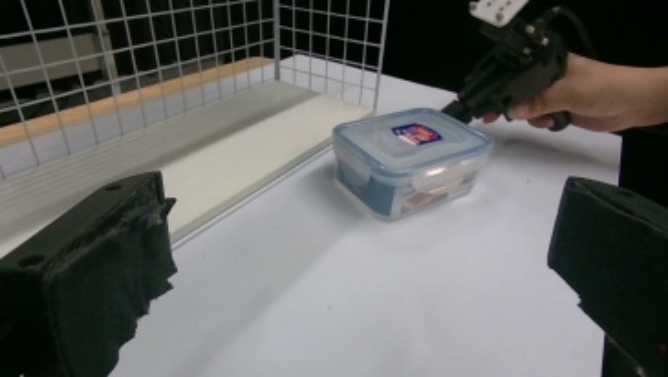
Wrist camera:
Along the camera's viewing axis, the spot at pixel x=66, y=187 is 304 millimeters out.
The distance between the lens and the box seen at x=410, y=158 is 306 millimeters.
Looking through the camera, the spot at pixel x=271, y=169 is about 350 millimeters away.
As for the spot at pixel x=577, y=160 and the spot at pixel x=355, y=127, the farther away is the spot at pixel x=577, y=160.
